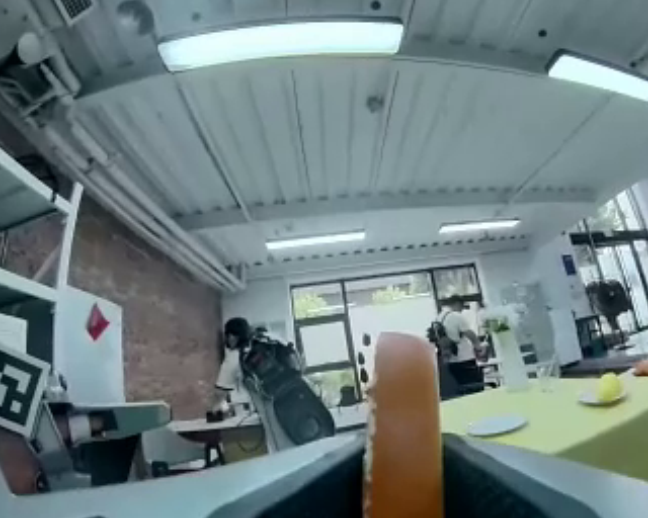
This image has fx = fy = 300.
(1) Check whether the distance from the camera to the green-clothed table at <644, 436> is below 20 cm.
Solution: nope
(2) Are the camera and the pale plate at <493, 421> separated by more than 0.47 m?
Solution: yep
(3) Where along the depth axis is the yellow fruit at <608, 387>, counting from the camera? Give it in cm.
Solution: ~47 cm
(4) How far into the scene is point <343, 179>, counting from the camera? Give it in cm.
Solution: ~329 cm
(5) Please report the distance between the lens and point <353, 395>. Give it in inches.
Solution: ~185 in
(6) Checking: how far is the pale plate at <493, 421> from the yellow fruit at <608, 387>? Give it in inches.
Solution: ~12 in
